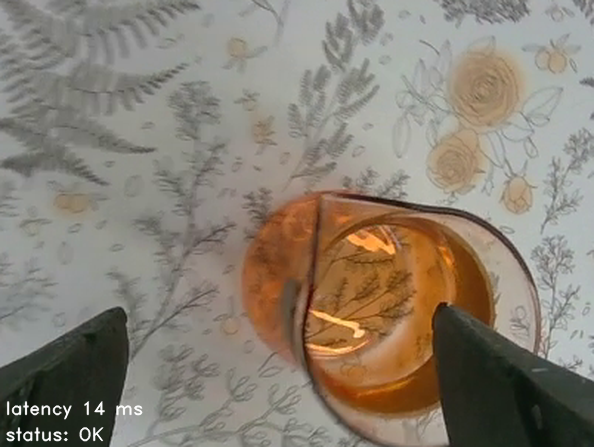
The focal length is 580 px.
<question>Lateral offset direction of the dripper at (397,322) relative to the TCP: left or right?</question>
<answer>Right</answer>
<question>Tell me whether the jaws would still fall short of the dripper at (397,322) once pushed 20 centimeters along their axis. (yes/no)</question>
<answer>No</answer>
